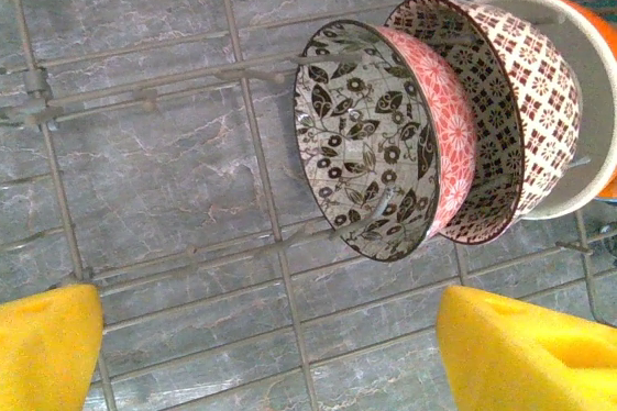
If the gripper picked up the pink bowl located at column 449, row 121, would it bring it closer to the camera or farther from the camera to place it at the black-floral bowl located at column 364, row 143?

Farther

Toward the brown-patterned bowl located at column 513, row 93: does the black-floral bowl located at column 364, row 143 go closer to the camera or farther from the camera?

Closer

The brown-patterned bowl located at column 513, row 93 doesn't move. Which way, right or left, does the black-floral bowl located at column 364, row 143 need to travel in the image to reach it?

Right

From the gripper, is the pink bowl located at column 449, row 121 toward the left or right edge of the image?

Right

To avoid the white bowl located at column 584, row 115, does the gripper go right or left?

Left

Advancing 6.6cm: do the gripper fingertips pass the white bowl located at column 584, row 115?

No

